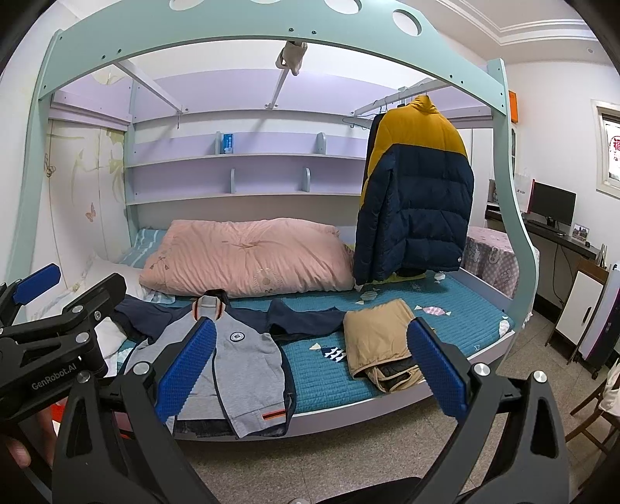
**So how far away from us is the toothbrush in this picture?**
I don't see any toothbrush in this image.

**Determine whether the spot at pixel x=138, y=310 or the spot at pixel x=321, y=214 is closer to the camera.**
Between the spot at pixel x=321, y=214 and the spot at pixel x=138, y=310, the nearer to the camera turns out to be the spot at pixel x=138, y=310.

